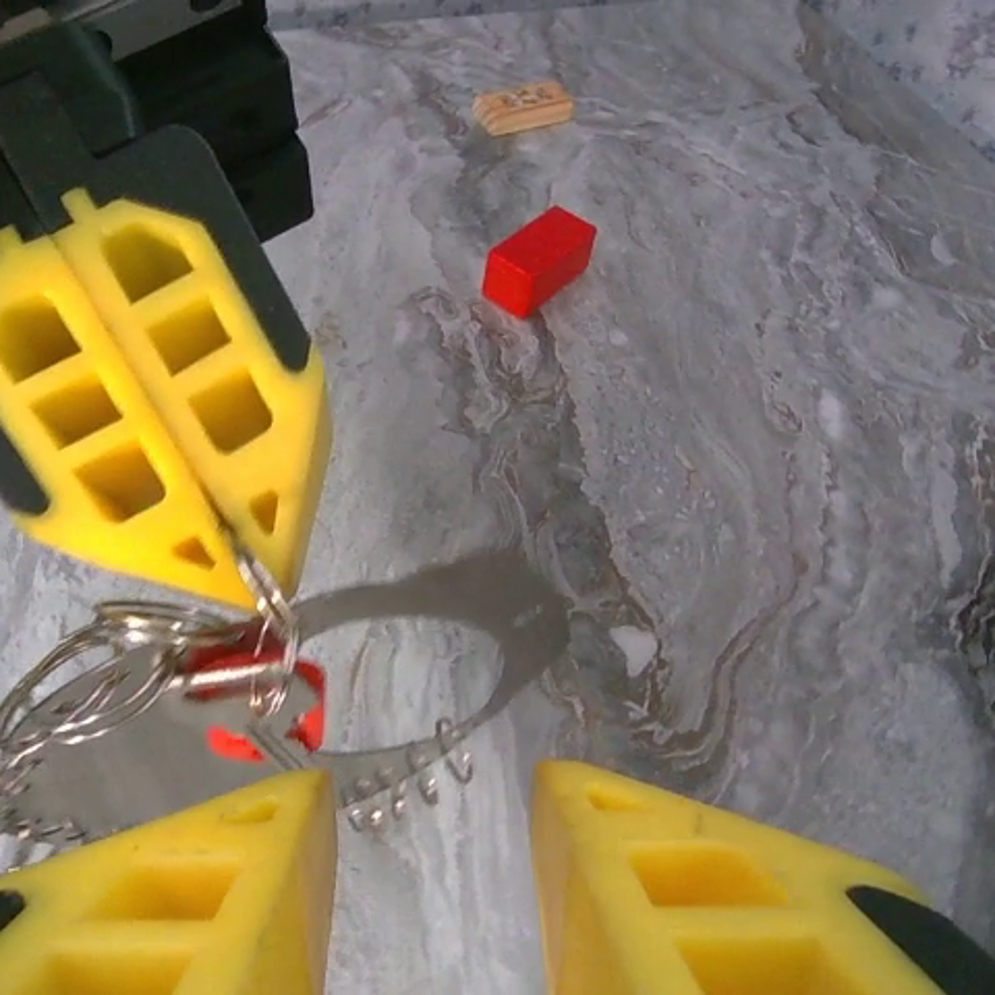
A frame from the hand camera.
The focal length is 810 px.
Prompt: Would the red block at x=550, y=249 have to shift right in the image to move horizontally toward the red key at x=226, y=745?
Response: no

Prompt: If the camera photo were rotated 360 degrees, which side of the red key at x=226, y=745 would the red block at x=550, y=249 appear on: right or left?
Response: right

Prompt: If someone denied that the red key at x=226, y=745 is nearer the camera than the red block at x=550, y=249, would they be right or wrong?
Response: wrong

